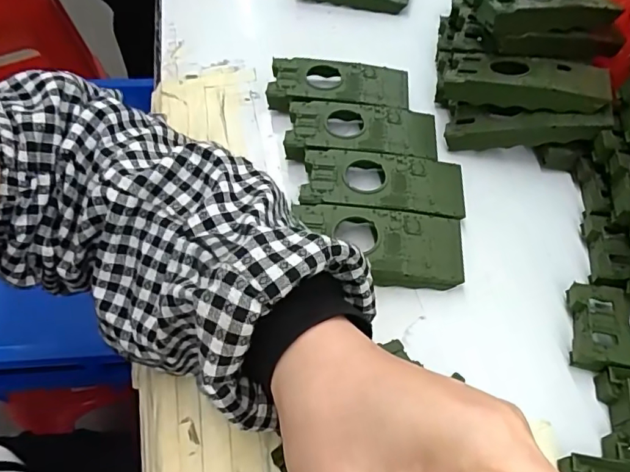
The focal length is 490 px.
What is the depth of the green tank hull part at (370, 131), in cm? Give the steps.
Endpoints: (286, 132), (436, 132)
Physical size ~ 10.7 cm
Apparent size = 436 - 286 = 150 px
Depth = focal length * physical size / apparent size = 490 * 10.7 / 150 = 35.0 cm
